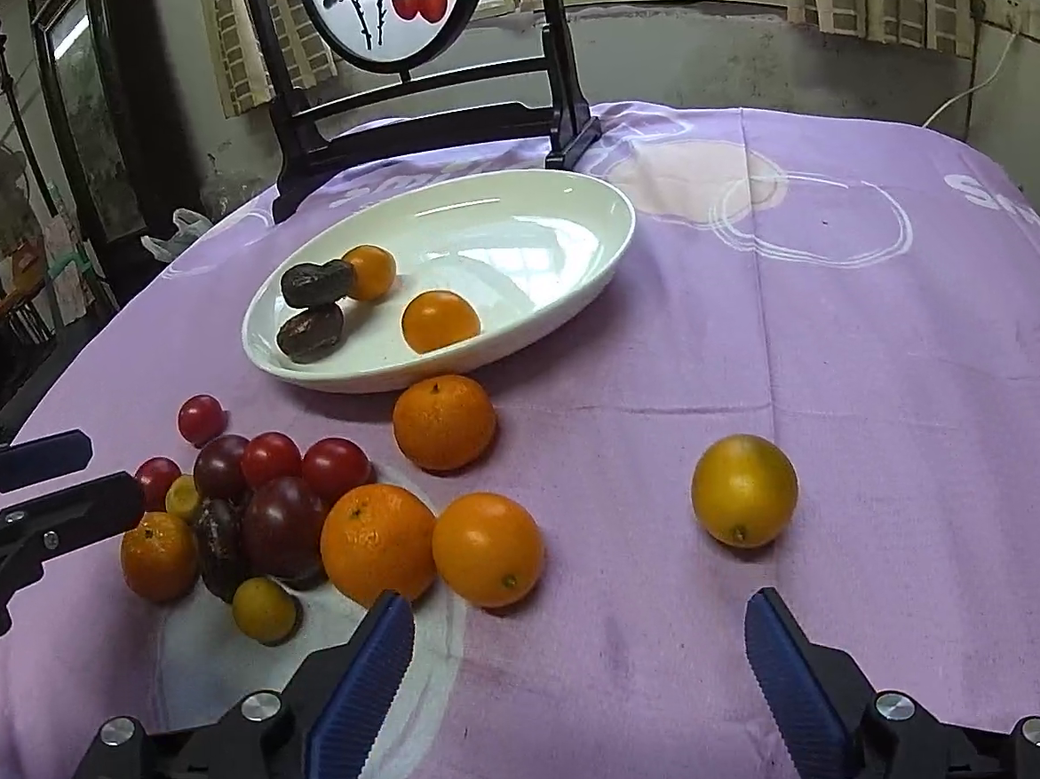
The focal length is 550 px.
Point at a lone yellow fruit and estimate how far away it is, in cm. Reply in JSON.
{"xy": [743, 490], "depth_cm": 17.1}
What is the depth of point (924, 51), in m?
0.668
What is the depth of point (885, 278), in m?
0.280
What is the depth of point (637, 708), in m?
0.156
